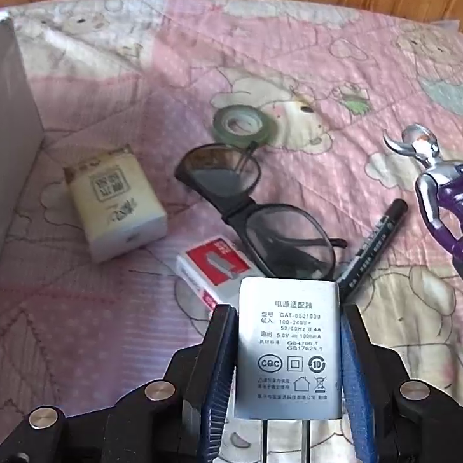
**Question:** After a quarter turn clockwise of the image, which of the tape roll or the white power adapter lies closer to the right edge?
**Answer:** the tape roll

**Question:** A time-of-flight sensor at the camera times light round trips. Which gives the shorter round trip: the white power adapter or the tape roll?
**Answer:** the white power adapter

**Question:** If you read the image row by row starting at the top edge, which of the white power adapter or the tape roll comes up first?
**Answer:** the tape roll

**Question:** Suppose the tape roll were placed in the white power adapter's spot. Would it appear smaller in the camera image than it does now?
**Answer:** no

